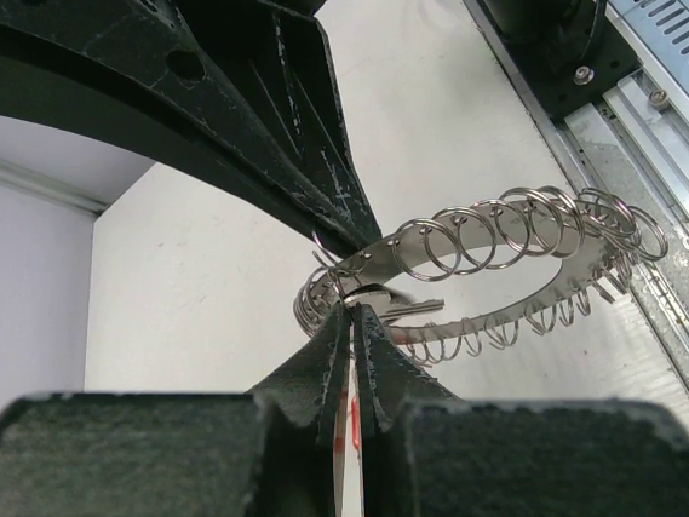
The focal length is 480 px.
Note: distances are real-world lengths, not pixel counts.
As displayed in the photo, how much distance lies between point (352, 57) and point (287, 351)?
1.084 feet

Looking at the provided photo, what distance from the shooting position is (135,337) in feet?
2.135

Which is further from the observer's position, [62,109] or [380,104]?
[380,104]

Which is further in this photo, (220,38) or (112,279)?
(112,279)

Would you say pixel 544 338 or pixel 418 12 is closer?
pixel 544 338

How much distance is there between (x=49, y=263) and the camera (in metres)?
0.774

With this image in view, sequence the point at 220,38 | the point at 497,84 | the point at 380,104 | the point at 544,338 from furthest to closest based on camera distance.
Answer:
the point at 380,104 > the point at 497,84 > the point at 544,338 > the point at 220,38

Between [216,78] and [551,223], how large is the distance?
10.2cm

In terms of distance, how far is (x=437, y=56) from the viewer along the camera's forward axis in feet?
1.489

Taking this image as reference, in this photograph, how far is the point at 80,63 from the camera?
11.6cm

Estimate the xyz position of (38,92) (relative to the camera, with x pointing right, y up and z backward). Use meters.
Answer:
(-0.075, 0.040, -0.116)

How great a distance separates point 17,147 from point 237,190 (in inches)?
31.41

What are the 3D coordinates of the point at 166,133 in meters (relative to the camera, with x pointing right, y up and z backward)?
(-0.049, 0.035, -0.133)

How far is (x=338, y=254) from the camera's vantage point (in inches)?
6.37

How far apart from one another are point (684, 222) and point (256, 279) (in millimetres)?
393

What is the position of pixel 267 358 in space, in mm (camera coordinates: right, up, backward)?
(-78, -101, -482)

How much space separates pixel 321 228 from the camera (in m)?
0.155

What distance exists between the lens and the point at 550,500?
0.030 m

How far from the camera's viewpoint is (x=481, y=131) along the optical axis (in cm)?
39.9

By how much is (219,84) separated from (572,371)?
0.282 meters

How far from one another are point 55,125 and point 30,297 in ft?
2.381

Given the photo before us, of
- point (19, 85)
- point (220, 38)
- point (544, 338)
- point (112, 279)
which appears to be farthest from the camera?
point (112, 279)

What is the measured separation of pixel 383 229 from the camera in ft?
1.432
